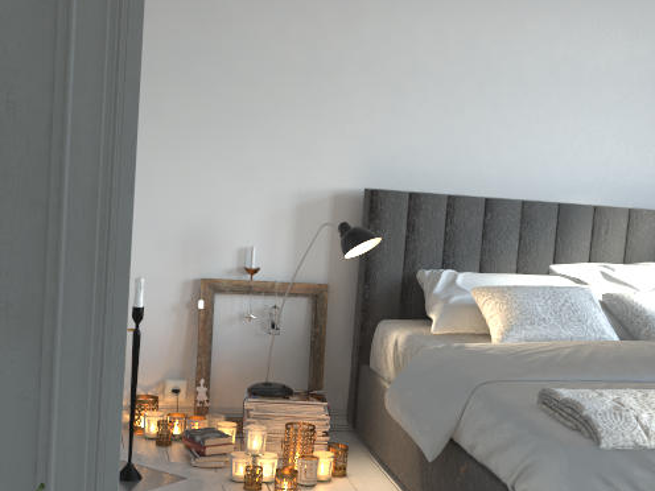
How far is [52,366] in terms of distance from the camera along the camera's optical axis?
1073 millimetres

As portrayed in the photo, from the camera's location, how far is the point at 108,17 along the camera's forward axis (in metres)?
1.05

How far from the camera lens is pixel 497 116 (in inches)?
199

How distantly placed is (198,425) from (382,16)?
1834 mm

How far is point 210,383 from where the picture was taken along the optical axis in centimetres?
492

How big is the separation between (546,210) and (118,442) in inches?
160

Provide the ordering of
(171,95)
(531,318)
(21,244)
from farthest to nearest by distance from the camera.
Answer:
(171,95)
(531,318)
(21,244)

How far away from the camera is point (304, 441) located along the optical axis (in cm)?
425

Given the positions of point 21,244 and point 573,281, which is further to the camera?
point 573,281

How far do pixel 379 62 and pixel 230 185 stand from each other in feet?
2.64

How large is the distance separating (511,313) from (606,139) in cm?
129

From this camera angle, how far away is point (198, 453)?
4.38 meters

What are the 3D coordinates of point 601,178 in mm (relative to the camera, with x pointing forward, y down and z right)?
(5184, -301, 1228)

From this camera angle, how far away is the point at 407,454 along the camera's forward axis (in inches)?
163

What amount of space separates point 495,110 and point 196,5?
133cm

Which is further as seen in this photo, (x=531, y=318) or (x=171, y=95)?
(x=171, y=95)

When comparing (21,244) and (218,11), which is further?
(218,11)

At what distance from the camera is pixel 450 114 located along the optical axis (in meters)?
5.01

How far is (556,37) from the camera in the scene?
5070 millimetres

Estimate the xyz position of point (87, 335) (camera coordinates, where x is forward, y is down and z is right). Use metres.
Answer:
(1.08, 0.08, -0.21)

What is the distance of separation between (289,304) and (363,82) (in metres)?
0.98

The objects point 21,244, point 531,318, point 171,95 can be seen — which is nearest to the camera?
point 21,244

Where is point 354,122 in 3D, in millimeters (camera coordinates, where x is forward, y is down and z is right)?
(4925, -515, 116)
